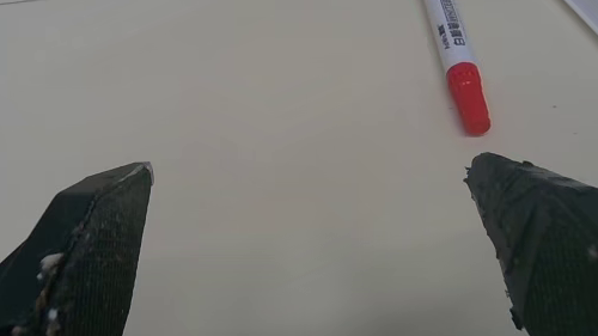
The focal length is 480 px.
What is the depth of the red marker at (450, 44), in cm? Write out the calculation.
Physical size ≈ 1.3 cm
Edge pixels: (438, 48), (467, 40)
Apparent size = √((467 − 438)² + (48 − 40)²) = 30 px
Depth = focal length × physical size / apparent size = 480 × 1.3 / 30 = 20.8 cm
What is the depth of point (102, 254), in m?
0.07
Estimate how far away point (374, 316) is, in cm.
12.5
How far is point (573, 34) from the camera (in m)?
0.23
